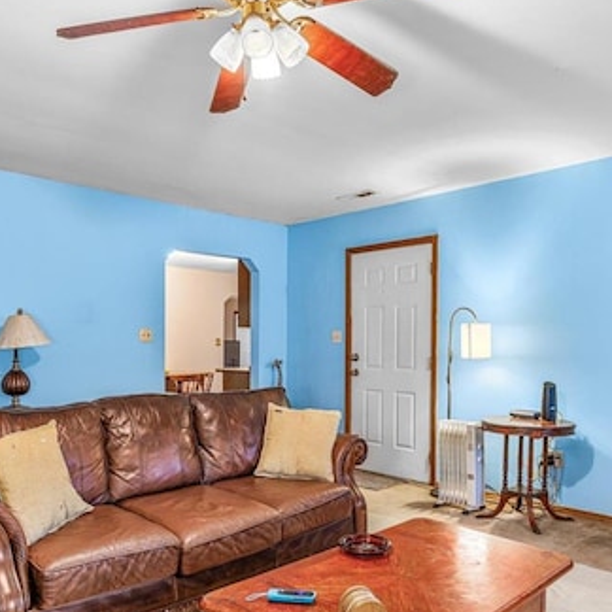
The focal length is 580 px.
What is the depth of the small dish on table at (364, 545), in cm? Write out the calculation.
Edges: (338, 545), (391, 545)
True size ≈ 19.6 cm
Apparent size = 391 − 338 = 53 px
Distance = focal length × true size ÷ apparent size = 580 × 19.6 ÷ 53 = 214.5 cm
